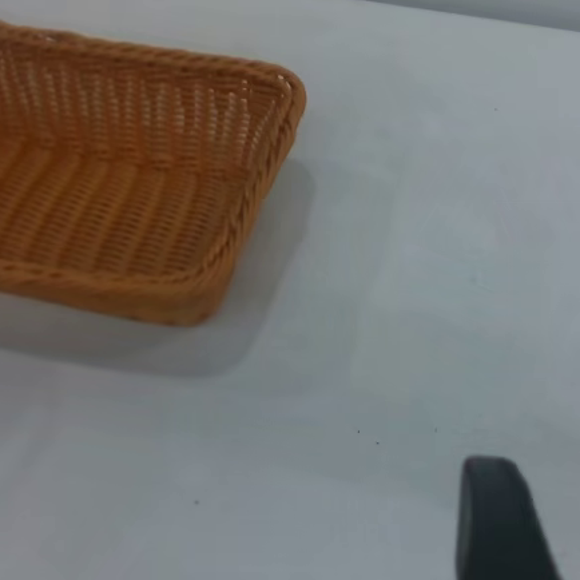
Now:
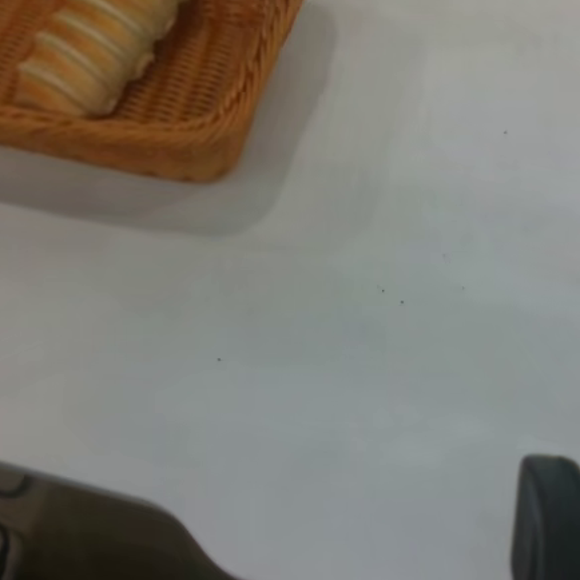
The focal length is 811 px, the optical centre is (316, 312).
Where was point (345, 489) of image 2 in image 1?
out of view
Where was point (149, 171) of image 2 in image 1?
[133, 316]
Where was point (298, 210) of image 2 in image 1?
[277, 353]
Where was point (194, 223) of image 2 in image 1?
[175, 366]
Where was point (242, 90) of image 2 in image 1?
[225, 245]
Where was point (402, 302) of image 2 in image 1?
[378, 445]
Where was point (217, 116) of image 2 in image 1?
[200, 270]
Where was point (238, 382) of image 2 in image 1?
[214, 528]
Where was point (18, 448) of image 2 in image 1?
out of view
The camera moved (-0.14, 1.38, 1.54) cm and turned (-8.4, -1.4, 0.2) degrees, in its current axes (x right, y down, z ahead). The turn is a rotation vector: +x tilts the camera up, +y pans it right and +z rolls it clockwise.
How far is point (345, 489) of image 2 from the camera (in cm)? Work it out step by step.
Match in image 1: out of view, so can't triangulate
Depth ≈ 42.1 cm
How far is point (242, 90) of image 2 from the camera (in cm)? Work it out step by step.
Match in image 1: (225, 245)
Lens distortion: small
Corrected for the turn = (225, 245) rotated by (8.4, 1.4, -0.2) degrees = (243, 124)
Parallax in y = 124 − 90 = 34 px
Pixels from centre = 124 − 312 = -188 px
Depth = (focal length × move down − pixels from centre × move ahead) / parallax = (811 × 1.38 − (-188) × 1.54) / 34 = (1119.18 − (-289.52)) / 34 = 1408.7 / 34 = 41.4 cm
